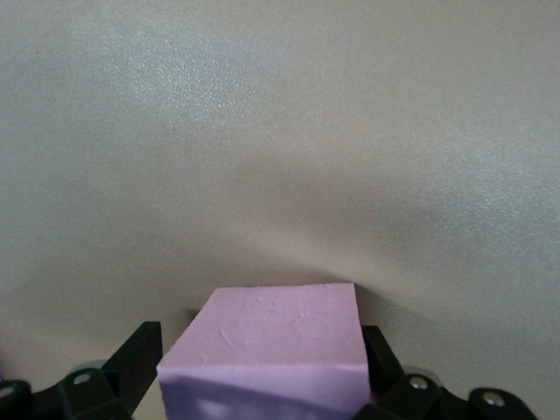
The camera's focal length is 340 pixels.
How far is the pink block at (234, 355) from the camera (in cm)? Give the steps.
Real size ≈ 6.5 cm
Opposite edges: (163, 358), (364, 350)
Apparent size = √((364 - 163)² + (358 - 350)²) = 201 px
Depth = focal length · real size / apparent size = 340 · 6.5 / 201 = 11.0 cm
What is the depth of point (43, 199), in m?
0.163
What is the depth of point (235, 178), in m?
0.149
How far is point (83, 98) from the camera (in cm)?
15.0
